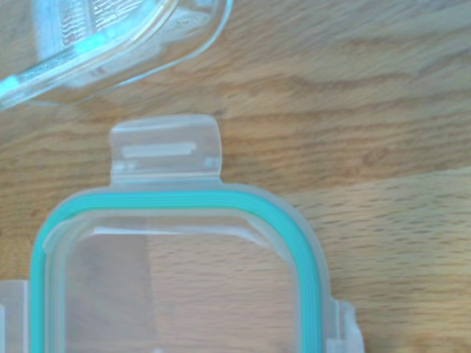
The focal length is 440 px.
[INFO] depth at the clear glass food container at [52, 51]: 22 cm
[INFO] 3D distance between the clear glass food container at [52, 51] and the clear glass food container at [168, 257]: 12 cm
